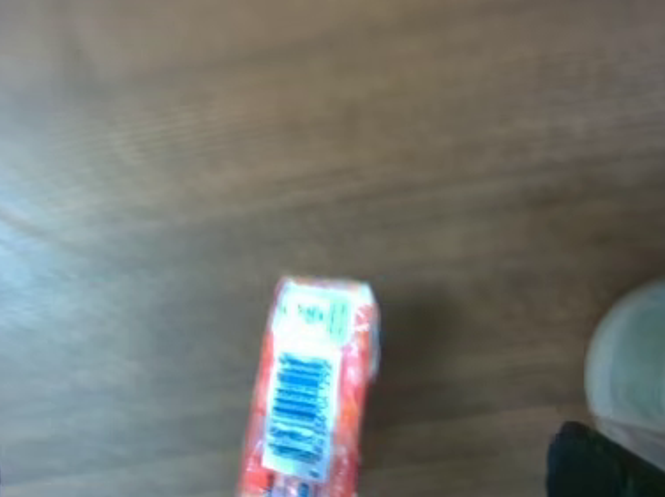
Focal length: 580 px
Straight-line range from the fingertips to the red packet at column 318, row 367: 43mm.
